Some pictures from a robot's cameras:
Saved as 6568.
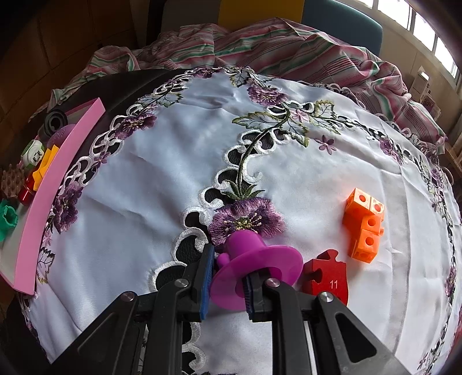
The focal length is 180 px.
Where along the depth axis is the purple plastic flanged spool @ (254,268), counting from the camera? The distance between the lens and the purple plastic flanged spool @ (254,268) is 0.090 metres.
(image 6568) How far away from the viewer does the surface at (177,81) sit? The surface at (177,81) has a depth from the camera of 0.260 metres.
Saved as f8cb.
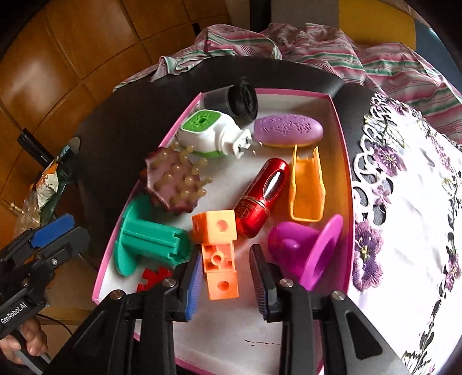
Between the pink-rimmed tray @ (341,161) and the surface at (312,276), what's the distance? distance from the pink-rimmed tray @ (341,161) to the surface at (312,276) is roughly 0.103 metres
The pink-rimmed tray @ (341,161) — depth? The camera sees the pink-rimmed tray @ (341,161) at a depth of 0.130 metres.
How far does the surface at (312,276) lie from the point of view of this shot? Looking through the camera, the surface at (312,276) is about 0.086 metres away.
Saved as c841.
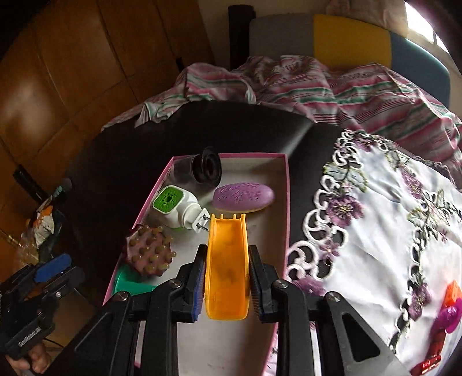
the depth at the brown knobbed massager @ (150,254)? The camera sees the brown knobbed massager @ (150,254) at a depth of 0.175 metres.
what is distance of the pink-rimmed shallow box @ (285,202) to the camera The pink-rimmed shallow box @ (285,202) has a depth from the camera of 0.197 metres.
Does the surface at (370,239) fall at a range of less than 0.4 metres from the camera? Yes
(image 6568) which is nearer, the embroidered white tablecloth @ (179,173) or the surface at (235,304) The embroidered white tablecloth @ (179,173) and the surface at (235,304) differ in depth, and the closer of them is the surface at (235,304).
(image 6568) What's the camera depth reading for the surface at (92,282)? In camera coordinates, the surface at (92,282) has a depth of 0.104 metres.
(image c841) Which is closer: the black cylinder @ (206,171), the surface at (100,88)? Weighing the black cylinder @ (206,171) against the surface at (100,88) for camera distance, the nearer is the black cylinder @ (206,171).
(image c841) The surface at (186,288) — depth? The surface at (186,288) has a depth from the camera of 0.074 metres.
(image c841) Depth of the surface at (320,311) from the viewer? Along the camera's viewing axis, the surface at (320,311) is 0.060 metres out.
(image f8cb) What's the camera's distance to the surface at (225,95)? The distance between the lens and the surface at (225,95) is 0.184 metres.
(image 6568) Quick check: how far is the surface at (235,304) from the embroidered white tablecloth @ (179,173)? The real-world distance between the surface at (235,304) and the embroidered white tablecloth @ (179,173) is approximately 0.119 metres.
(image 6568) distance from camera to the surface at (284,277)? Measured from the camera, the surface at (284,277) is 0.099 metres away.
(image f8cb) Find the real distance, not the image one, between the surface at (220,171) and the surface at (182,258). Between the surface at (220,171) and the surface at (182,258), the distance is 0.097 metres.
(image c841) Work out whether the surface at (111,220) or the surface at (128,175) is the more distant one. Between the surface at (128,175) and the surface at (111,220), the one that lies farther from the camera is the surface at (128,175).
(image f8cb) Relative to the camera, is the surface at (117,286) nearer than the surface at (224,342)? No
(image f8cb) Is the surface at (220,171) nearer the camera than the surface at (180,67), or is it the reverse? For the surface at (220,171) versus the surface at (180,67), closer to the camera is the surface at (220,171).
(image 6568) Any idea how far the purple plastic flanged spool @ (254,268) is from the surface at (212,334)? The distance from the purple plastic flanged spool @ (254,268) to the surface at (212,334) is 0.059 metres.
